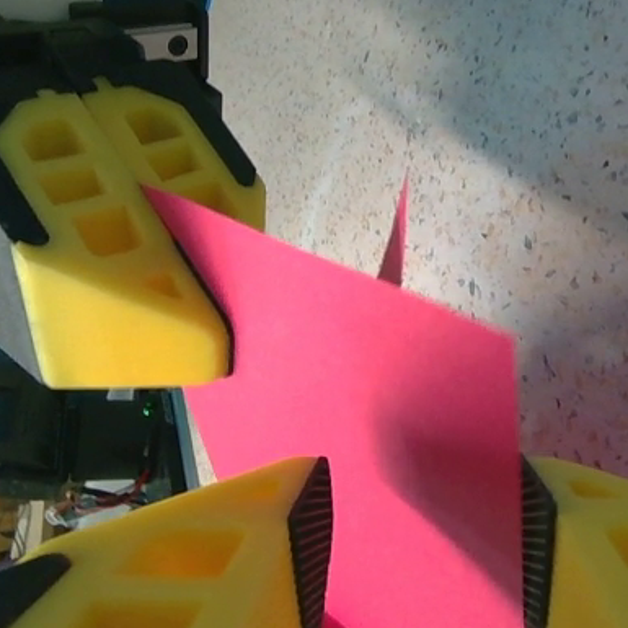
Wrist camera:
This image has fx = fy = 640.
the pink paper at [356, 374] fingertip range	0.8 in
